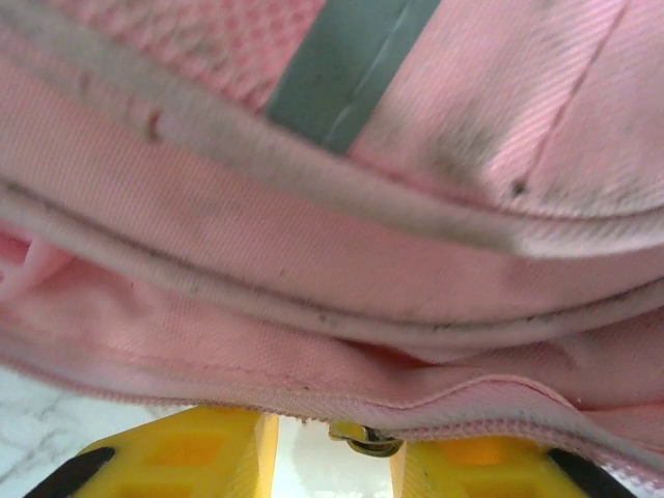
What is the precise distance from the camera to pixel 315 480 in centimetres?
11.4

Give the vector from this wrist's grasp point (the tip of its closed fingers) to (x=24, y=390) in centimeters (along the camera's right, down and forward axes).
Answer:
(-9.5, 0.6, 3.1)

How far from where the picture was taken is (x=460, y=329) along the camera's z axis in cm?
6.9

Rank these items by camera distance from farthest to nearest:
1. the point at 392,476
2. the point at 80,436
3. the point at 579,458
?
the point at 80,436 > the point at 392,476 > the point at 579,458

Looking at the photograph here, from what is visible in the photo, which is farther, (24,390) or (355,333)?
(24,390)

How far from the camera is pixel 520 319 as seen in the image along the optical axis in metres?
0.068

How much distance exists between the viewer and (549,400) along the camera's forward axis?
0.063 meters

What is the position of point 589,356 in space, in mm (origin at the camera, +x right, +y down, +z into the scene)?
(45, 18, 70)

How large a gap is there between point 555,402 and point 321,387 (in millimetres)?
37

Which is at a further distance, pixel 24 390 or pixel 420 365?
pixel 24 390

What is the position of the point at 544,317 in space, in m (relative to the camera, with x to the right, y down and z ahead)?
(0.035, 0.011, 0.067)

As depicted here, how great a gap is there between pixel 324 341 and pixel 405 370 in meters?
0.015

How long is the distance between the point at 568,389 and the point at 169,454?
7.0cm

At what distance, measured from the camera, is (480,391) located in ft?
0.216

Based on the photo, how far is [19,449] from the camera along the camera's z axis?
0.124 metres

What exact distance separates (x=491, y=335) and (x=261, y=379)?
0.132ft

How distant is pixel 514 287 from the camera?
0.215 ft

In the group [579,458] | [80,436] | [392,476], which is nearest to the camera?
[579,458]

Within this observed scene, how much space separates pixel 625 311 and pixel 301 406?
2.17 inches

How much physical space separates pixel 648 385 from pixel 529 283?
0.027 meters

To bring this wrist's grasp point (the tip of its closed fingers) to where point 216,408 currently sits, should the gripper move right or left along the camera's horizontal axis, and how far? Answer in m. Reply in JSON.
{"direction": "left", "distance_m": 0.023}

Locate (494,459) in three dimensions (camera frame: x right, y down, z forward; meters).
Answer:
(0.025, 0.032, 0.063)

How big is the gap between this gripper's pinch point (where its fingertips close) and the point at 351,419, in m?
0.025

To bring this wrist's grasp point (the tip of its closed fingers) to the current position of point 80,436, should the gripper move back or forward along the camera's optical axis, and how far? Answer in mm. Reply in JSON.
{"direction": "forward", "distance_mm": 29}

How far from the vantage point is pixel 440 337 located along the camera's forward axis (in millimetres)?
69

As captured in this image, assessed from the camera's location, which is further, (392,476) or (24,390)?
(24,390)

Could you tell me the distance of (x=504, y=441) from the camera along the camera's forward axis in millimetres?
68
